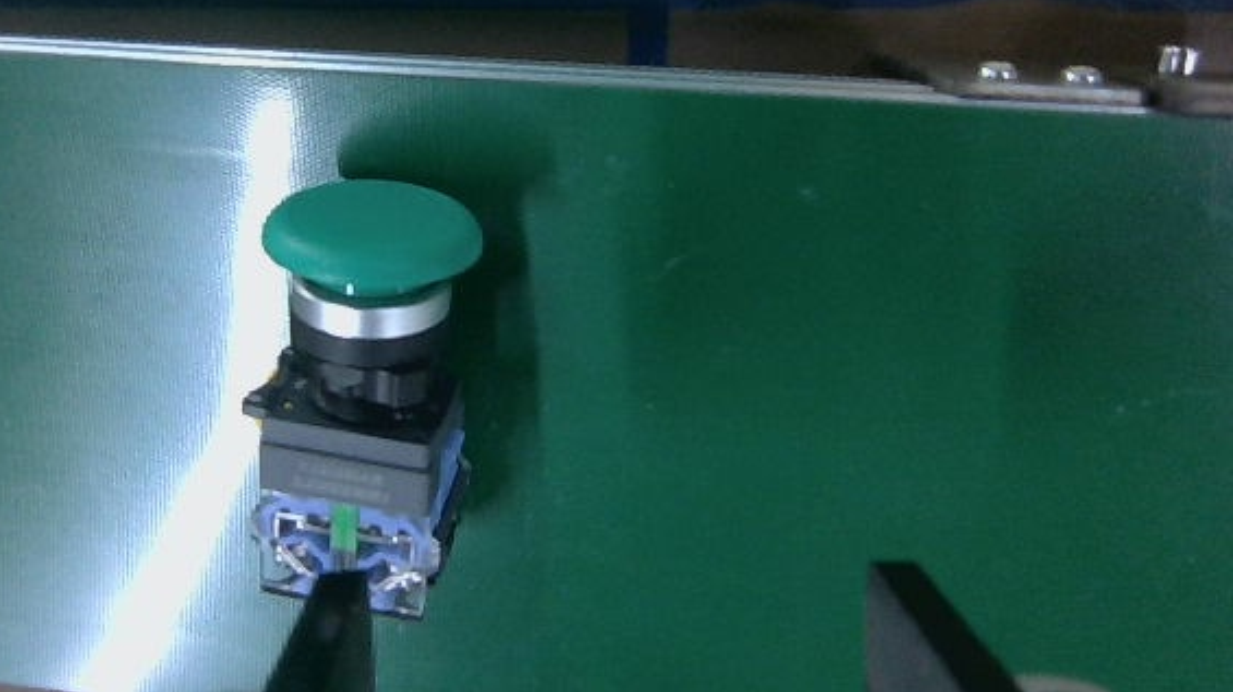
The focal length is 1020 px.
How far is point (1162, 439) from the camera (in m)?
0.189
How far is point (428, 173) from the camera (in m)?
0.193
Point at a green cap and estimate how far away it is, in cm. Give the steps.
Position in the image: (356, 239)
Edge pixels: (262, 240), (481, 240)
Size in pixels = 481 - 262 = 219 px
True size ≈ 3.7 cm
Depth = focal length * true size / size in pixels = 1020 * 3.7 / 219 = 17.2 cm
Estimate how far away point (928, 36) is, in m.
0.241
